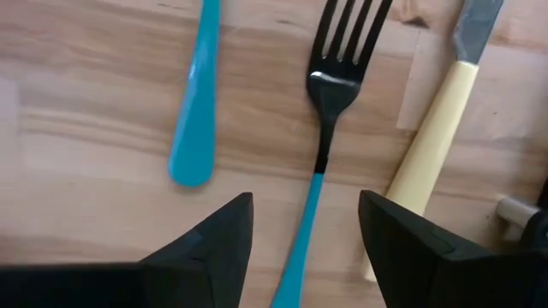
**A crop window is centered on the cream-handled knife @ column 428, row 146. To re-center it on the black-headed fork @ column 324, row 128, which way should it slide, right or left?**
Left.

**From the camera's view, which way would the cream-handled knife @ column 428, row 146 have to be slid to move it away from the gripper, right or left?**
Right.

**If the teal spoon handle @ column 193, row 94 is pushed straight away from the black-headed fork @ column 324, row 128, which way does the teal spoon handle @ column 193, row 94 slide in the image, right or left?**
Left.

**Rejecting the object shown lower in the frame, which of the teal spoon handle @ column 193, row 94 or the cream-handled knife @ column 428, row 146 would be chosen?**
The teal spoon handle.

